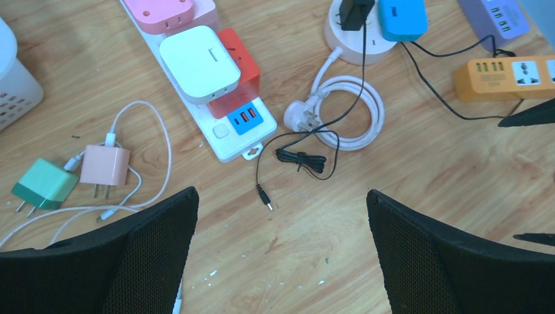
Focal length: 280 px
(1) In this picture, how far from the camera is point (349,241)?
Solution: 0.342 meters
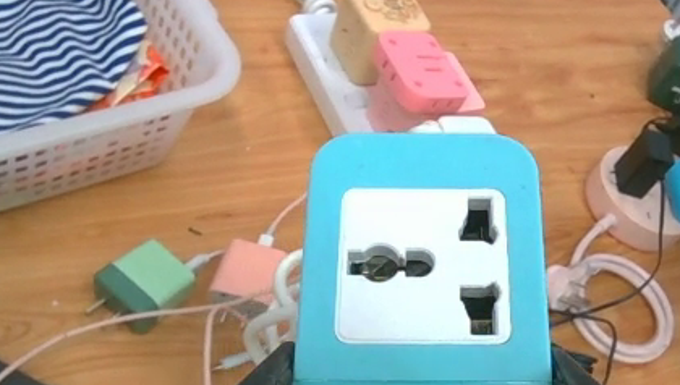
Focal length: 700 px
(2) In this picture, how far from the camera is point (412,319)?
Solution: 0.124 meters
